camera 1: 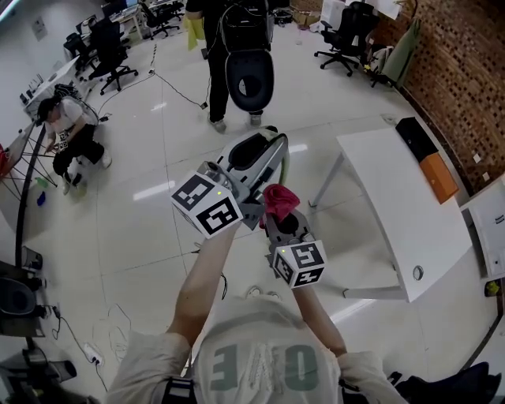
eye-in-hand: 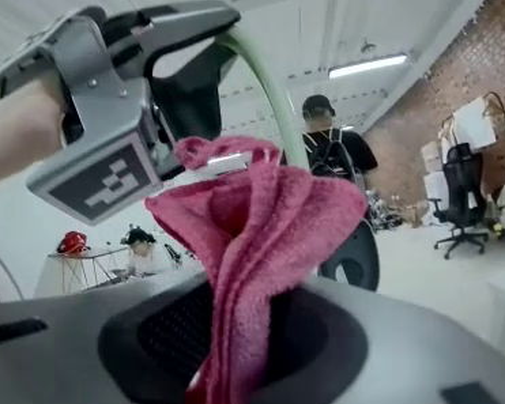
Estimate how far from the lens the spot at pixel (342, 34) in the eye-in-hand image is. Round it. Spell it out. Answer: two hundred four centimetres
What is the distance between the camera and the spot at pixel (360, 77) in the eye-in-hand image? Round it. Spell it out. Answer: three hundred nineteen centimetres
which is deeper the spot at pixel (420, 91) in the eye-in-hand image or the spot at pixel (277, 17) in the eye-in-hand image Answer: the spot at pixel (420, 91) in the eye-in-hand image
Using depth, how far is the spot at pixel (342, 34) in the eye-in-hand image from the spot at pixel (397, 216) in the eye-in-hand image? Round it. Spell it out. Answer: three hundred fifty-three centimetres
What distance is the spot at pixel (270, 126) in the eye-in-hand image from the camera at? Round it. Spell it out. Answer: five hundred seventeen centimetres
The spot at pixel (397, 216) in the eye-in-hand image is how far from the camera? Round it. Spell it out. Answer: three hundred eighty-six centimetres
